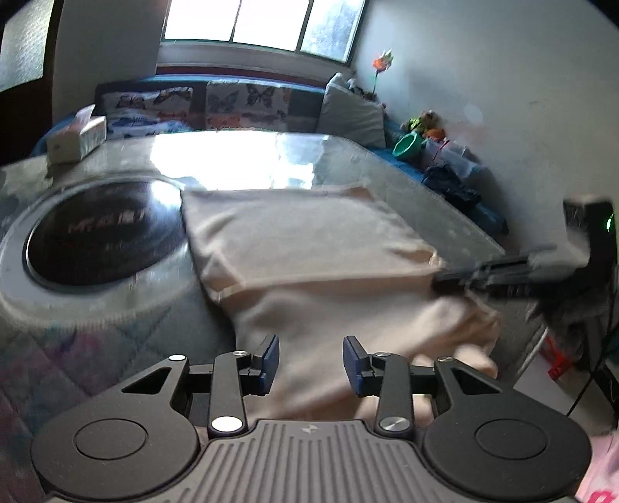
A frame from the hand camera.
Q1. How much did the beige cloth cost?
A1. The photo can't tell me what the cloth cost.

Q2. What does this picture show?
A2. A black gripper faces a beige piece of cloth on a table with a round black panel, with another robot gripper at the right and cushions by a window behind.

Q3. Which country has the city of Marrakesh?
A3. Morocco

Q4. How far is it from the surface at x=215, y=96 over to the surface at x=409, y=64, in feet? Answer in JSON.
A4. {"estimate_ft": 5.8}

